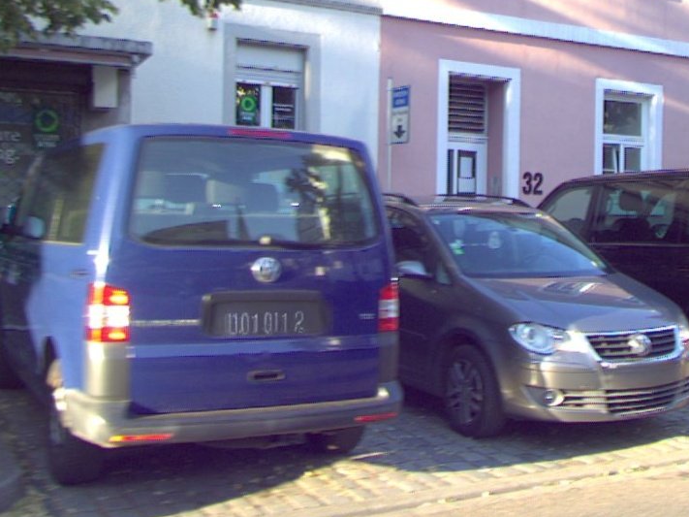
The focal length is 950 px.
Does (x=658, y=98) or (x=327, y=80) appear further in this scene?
(x=658, y=98)

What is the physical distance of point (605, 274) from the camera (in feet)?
23.1

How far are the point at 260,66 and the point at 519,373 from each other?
25.0ft

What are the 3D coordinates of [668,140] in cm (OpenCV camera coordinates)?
(551, -192, 1580)

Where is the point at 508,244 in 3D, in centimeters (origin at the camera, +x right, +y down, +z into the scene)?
(150, -12, 858)

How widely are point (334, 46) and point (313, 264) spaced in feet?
27.0

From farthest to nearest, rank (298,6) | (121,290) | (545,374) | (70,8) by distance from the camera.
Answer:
1. (298,6)
2. (70,8)
3. (545,374)
4. (121,290)

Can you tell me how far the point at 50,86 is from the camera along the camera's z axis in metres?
11.4

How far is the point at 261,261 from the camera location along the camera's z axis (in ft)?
16.7

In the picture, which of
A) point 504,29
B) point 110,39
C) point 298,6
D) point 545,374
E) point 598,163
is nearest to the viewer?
point 545,374

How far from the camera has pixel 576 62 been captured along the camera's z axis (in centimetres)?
1482

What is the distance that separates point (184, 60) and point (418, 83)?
3.41 meters

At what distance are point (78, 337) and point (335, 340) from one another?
4.36ft

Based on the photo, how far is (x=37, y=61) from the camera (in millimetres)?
11146

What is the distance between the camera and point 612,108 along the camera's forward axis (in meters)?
16.3

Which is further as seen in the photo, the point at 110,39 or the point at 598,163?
the point at 598,163

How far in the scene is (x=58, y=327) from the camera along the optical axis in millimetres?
4916

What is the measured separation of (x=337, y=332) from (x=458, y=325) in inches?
57.8

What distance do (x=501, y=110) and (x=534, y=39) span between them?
1.21 m

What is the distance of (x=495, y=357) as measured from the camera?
635 cm

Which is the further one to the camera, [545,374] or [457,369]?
[457,369]

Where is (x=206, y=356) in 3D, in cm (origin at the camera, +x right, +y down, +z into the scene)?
(-70, 48, 502)

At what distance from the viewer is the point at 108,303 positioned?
191 inches
